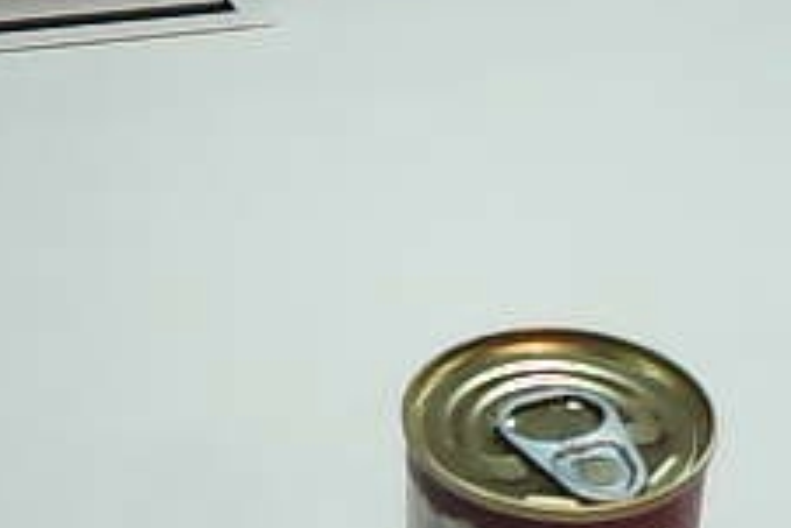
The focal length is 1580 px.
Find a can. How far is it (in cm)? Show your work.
Position in the image: (558, 442)
Edge pixels: (411, 498), (698, 498)
Size in pixels = 698 − 411 = 287 px
Physical size ≈ 4.7 cm
Depth = focal length × physical size ÷ size in pixels = 1580 × 4.7 ÷ 287 = 25.9 cm
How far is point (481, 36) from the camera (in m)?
0.615
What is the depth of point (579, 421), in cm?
27.1
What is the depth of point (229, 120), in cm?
53.7
